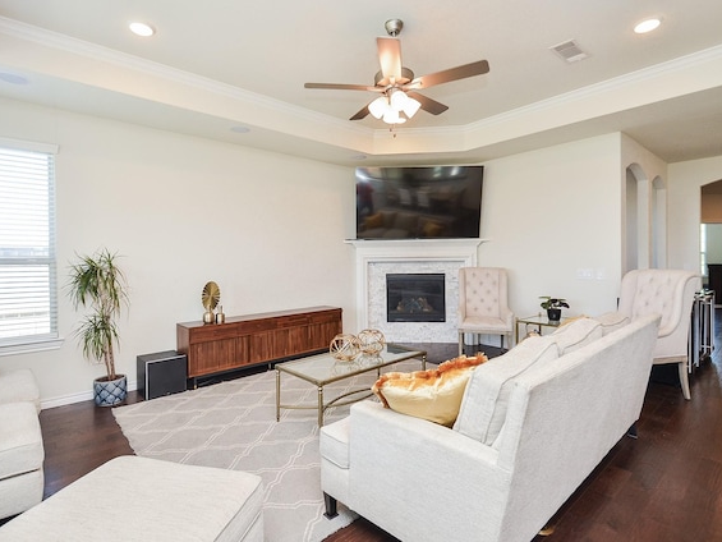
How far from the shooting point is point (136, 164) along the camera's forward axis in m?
4.21

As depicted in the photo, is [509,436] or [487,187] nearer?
[509,436]

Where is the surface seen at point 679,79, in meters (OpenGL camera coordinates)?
(2.84, 1.71, -3.69)

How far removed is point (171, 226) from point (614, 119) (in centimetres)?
484

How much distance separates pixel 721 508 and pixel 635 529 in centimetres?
59

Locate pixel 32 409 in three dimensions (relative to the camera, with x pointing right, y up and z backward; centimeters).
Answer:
(-197, -83, -243)

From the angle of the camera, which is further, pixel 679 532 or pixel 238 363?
pixel 238 363

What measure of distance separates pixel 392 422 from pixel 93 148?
3.95 m

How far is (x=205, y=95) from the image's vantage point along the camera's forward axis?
3.91m

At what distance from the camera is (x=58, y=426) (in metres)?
3.31

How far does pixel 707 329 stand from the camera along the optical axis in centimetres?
510

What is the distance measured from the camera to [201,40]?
10.4 feet

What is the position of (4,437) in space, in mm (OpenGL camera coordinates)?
(-1794, -839, -2039)

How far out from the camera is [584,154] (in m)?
4.99

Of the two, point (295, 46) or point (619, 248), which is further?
point (619, 248)

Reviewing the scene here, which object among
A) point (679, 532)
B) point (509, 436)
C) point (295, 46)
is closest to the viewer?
point (509, 436)

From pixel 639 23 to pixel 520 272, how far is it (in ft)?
10.6

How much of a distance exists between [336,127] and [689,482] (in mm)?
4594

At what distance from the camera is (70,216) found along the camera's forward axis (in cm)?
382

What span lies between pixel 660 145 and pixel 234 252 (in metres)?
5.65

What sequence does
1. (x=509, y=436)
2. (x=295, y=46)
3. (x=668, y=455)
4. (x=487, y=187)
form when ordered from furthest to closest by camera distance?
(x=487, y=187) → (x=295, y=46) → (x=668, y=455) → (x=509, y=436)

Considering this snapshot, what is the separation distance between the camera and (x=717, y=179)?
6.24m

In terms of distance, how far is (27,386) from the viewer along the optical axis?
2.84m
